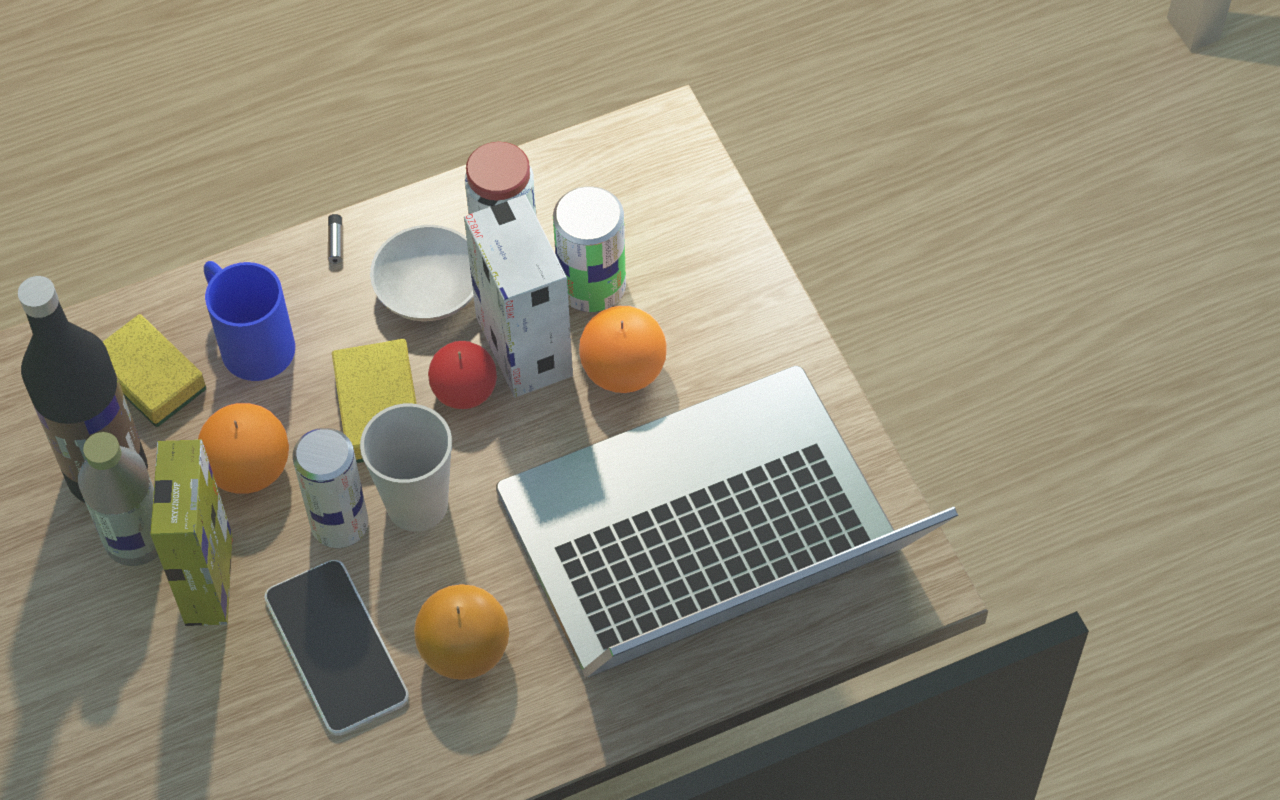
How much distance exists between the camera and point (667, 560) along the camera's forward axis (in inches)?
89.19

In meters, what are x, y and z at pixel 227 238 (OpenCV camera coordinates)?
(-0.536, -0.210, 3.279)

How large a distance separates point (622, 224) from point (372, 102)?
3.742 ft

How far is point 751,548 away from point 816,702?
0.70 meters

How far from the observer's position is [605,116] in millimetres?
2538

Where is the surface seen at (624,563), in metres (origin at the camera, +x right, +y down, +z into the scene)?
(-0.014, 0.147, 2.264)

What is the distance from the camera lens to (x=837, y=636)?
2.24 m

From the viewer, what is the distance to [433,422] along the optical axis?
224.1 centimetres

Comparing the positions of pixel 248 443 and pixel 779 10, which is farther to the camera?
pixel 779 10

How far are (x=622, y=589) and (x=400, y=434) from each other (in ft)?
0.80

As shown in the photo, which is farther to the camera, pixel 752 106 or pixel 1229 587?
pixel 752 106

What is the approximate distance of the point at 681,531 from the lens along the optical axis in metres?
2.28

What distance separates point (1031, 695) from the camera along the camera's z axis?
6.958ft

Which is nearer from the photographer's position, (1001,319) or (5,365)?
(5,365)

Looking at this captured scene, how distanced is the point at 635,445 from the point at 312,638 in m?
0.34

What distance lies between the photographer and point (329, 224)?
2.46 meters

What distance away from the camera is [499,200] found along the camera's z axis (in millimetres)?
2385
